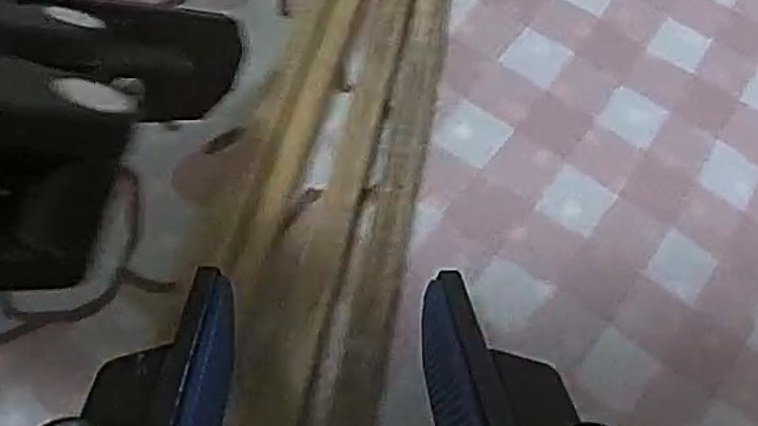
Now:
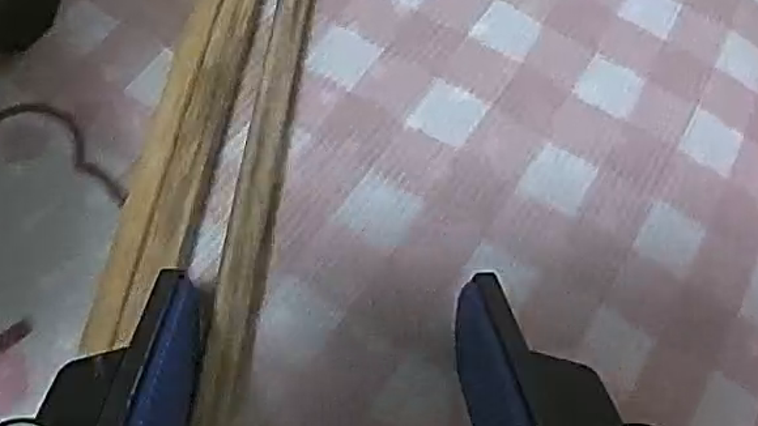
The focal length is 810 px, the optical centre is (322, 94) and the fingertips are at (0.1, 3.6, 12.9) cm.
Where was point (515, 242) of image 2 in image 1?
[648, 85]
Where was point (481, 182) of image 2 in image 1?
[616, 43]
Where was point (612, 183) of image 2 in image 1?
[722, 51]
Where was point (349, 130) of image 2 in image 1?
out of view
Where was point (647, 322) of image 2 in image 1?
[756, 158]
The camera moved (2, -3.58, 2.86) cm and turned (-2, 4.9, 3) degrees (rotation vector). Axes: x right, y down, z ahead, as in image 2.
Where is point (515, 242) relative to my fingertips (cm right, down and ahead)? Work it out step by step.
In image 1: (648, 85)
Lens distortion: large, but it has little effect on this depth
With the camera's turn undone = (648, 85) rotated by (2, -4.9, -3) degrees = (569, 43)
Disparity in y = 43 - 242 = -199 px
Pixels from centre = 43 - 94 = -51 px
Depth = (focal length × move down - pixels from centre × move ahead) / disparity = (810 × (-3.58) - (-51) × 2.86) / (-199) = (-2899.8 - (-145.86)) / (-199) = -2753.94 / (-199) = 13.8 cm
Right of the camera = (x - centre x) × depth / focal length = (515 - 322) × 13.8 / 810 = 3.3 cm
Down from the camera = (y - centre y) × depth / focal length = (242 - 94) × 13.8 / 810 = 2.5 cm
From the fingertips = (right, down, depth) - fingertips = (3.3, 2.5, 13.8) - (0.1, 3.6, 12.9) = (3.2, -1.1, 0.9) cm
Between the fingers? maybe
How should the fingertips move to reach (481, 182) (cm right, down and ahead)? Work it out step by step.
In image 1: (616, 43)
Lens distortion: small
With the camera's turn undone = (616, 43) rotated by (2, -4.9, -3) degrees = (537, 3)
Disparity in y = 3 - 182 = -179 px
Pixels from centre = 3 - 94 = -91 px
Depth = (focal length × move down - pixels from centre × move ahead) / disparity = (810 × (-3.58) - (-91) × 2.86) / (-179) = (-2899.8 - (-260.26)) / (-179) = -2639.54 / (-179) = 14.7 cm
Right of the camera = (x - centre x) × depth / focal length = (481 - 322) × 14.7 / 810 = 2.9 cm
Down from the camera = (y - centre y) × depth / focal length = (182 - 94) × 14.7 / 810 = 1.6 cm
From the fingertips = (right, down, depth) - fingertips = (2.9, 1.6, 14.7) - (0.1, 3.6, 12.9) = (2.8, -2.0, 1.8) cm
Between the fingers? no
